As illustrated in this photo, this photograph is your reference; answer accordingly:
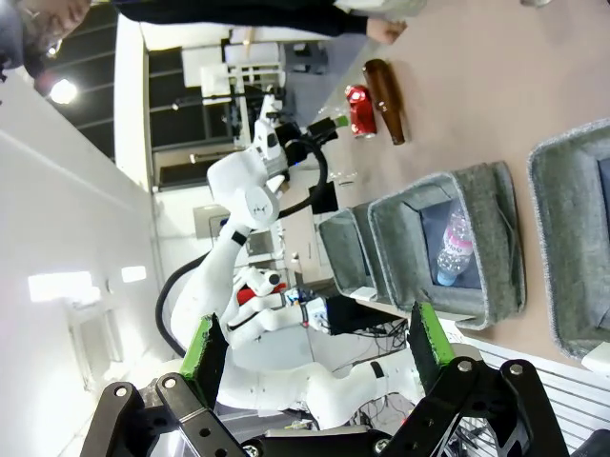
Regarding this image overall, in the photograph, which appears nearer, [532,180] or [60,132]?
[532,180]

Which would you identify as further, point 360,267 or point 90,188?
point 90,188

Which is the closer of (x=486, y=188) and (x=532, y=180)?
(x=532, y=180)

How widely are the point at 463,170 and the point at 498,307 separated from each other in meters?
0.188

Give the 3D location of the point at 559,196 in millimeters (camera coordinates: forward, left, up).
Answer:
(298, -272, 40)

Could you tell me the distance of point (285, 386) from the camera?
80.9cm

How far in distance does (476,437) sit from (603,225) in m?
0.684

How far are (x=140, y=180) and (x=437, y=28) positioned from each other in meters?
4.977

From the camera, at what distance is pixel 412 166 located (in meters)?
0.681

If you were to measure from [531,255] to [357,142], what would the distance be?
604mm

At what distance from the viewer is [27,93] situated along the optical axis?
1.833 meters

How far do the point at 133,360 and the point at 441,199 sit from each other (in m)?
3.475

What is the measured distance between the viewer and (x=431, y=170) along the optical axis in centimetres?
62.2

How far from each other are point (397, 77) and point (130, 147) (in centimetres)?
494.5

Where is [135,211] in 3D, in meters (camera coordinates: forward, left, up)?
(4.378, 2.301, 0.309)

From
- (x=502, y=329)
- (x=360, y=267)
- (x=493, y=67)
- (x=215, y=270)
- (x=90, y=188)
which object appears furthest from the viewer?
(x=90, y=188)

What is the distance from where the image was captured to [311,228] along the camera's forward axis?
2.118 meters

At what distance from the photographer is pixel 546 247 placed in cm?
29.0

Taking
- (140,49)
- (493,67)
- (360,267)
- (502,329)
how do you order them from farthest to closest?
(140,49) → (360,267) → (502,329) → (493,67)

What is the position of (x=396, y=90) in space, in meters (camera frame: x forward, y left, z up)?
(0.670, -0.195, 0.301)

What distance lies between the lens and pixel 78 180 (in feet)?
9.035

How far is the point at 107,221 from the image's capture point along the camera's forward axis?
3302 mm

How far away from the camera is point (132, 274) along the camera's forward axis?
3.719 meters
